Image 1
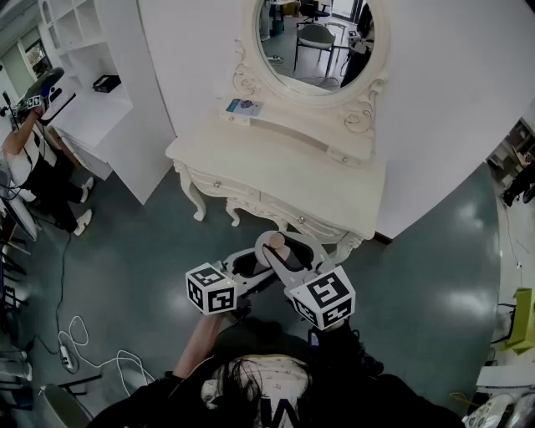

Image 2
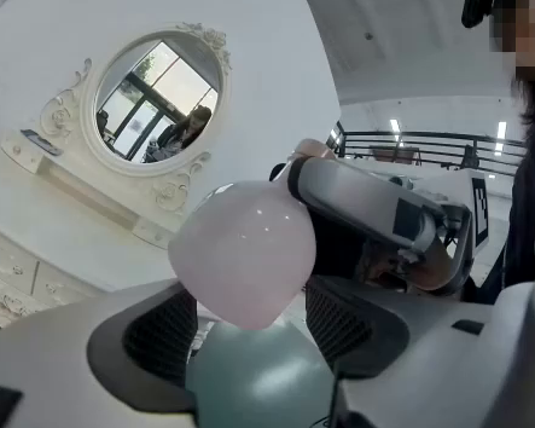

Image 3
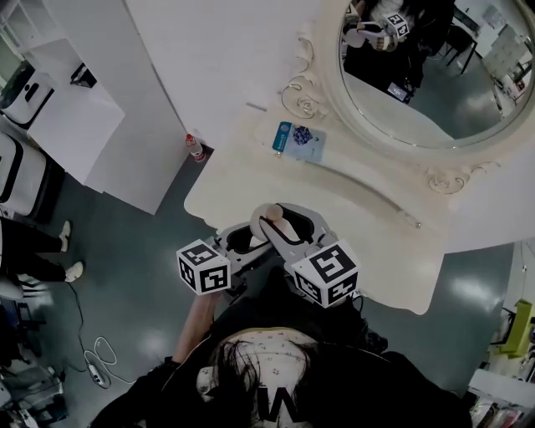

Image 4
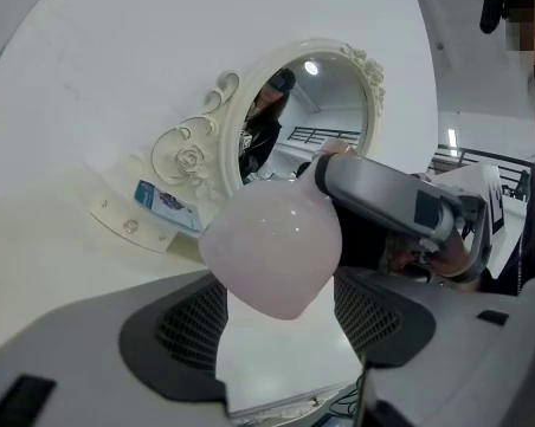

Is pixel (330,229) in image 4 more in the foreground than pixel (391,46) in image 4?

Yes

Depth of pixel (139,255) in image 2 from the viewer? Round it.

0.49 metres or so.

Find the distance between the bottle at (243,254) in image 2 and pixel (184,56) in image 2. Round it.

The distance is about 0.86 metres.

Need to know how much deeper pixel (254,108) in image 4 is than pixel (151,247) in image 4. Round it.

Pixel (254,108) in image 4 is farther by 0.07 metres.

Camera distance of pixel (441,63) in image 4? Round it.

That's 1.86 metres.

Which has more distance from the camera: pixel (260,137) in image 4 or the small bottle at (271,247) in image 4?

Pixel (260,137) in image 4 is farther.

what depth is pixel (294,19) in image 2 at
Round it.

That's 0.70 metres.

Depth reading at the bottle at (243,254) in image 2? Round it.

Estimated at 0.08 metres.

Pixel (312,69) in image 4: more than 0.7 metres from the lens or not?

No

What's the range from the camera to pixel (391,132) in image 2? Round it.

2.84 metres, roughly.

